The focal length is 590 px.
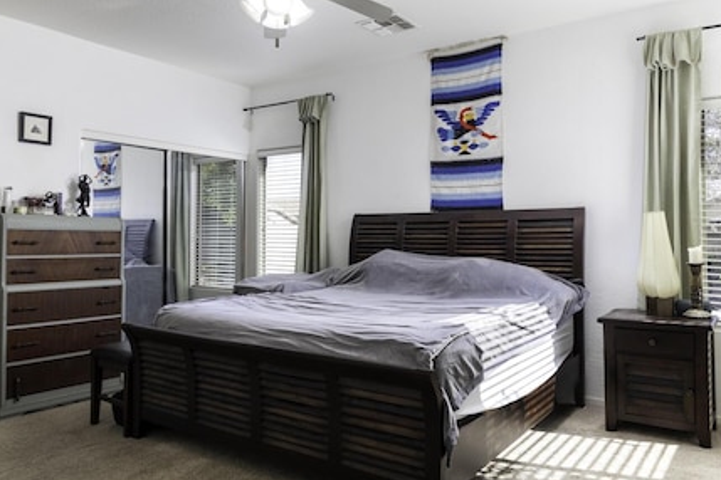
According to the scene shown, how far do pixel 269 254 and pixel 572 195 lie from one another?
314 cm

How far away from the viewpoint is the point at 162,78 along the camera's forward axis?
550cm

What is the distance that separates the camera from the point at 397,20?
11.0ft

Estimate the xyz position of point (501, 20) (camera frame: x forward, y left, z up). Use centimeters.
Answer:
(433, -104, 162)

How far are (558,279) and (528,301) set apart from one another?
24.9 inches

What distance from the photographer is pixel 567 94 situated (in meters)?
4.36

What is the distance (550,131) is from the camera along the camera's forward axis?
175 inches

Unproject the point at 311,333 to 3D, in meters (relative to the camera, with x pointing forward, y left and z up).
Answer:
(2.70, 0.22, -0.42)

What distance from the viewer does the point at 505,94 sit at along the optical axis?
4.64 meters

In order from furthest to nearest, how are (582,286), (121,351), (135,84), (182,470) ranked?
(135,84) → (582,286) → (121,351) → (182,470)

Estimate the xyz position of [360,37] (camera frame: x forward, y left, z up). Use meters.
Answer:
(4.74, 0.00, 1.63)

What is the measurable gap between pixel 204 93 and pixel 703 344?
4.80m

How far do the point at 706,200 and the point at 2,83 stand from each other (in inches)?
199

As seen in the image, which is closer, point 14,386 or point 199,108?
point 14,386

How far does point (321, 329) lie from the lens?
8.85 ft

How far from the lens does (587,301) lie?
13.9ft

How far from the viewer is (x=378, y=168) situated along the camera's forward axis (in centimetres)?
536

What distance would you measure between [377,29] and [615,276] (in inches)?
94.4

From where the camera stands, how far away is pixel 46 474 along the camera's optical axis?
2.95 meters

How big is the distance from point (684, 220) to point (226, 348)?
2985 millimetres

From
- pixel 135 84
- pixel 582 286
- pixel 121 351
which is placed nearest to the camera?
pixel 121 351

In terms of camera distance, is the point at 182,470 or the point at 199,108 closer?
the point at 182,470

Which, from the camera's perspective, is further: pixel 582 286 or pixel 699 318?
pixel 582 286
